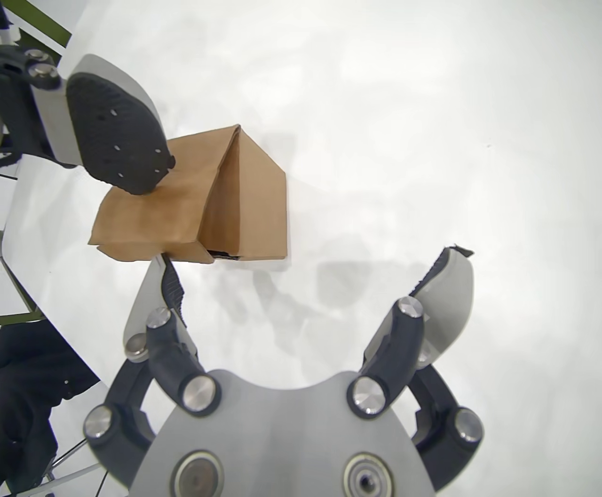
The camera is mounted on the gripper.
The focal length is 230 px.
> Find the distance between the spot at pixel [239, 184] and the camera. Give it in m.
0.147 meters
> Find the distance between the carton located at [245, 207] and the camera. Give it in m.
0.151 meters
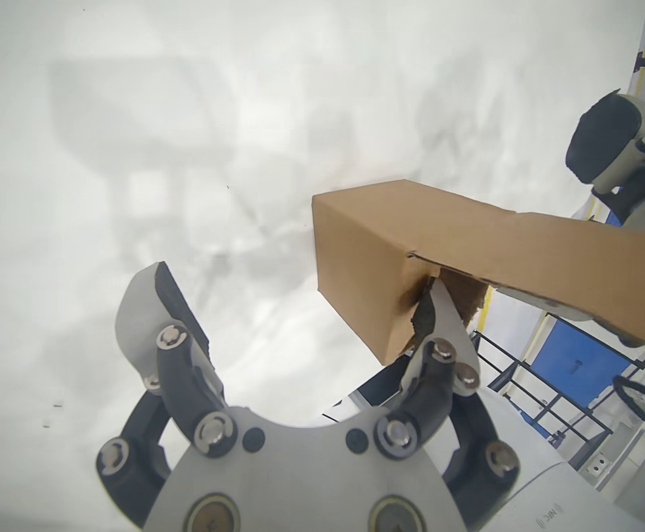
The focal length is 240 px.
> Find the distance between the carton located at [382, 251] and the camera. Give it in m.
0.112 meters
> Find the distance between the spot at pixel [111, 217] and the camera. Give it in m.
0.112 meters
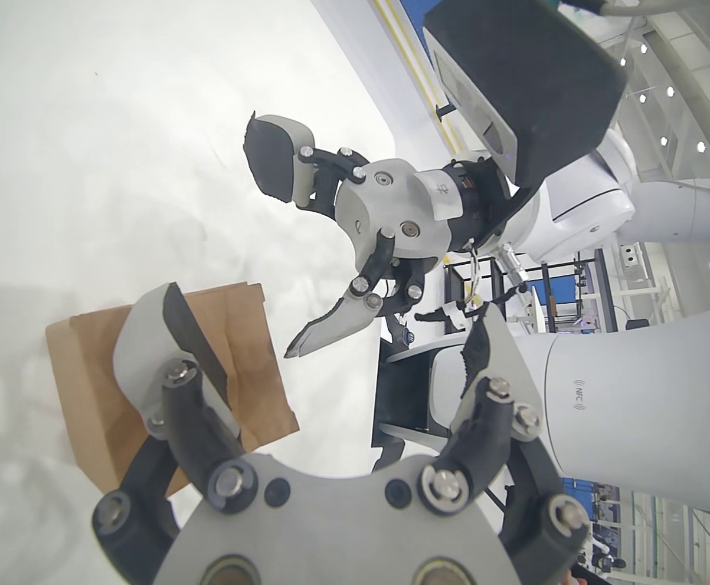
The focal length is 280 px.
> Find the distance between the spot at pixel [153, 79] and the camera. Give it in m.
0.198 meters
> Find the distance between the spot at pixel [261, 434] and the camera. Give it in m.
0.144 meters
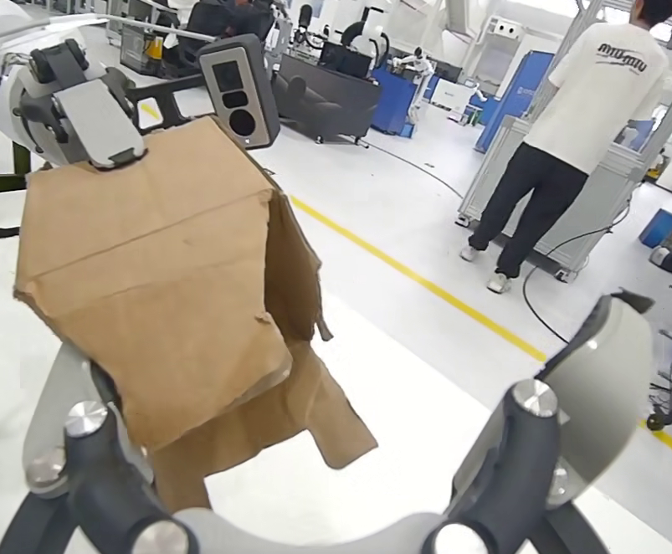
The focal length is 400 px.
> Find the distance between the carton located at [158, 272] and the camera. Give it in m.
0.112 meters
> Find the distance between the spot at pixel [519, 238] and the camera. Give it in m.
2.355 meters
